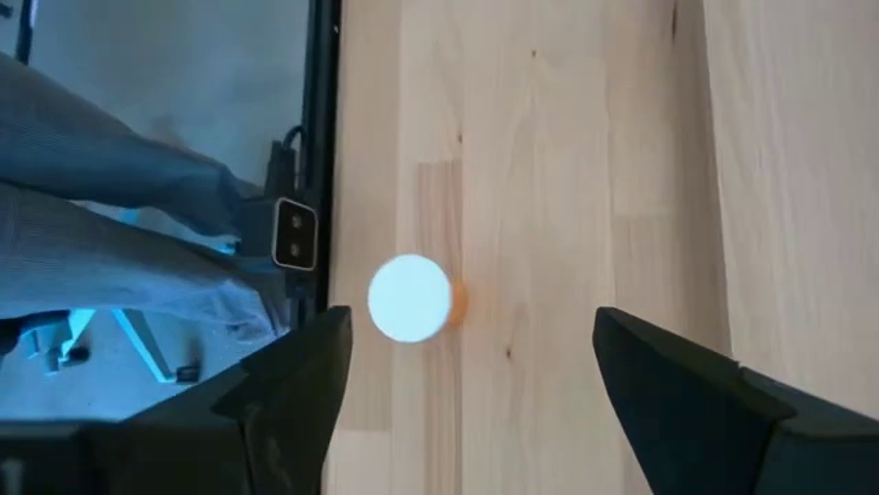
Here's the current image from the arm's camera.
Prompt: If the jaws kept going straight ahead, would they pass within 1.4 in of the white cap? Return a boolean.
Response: false

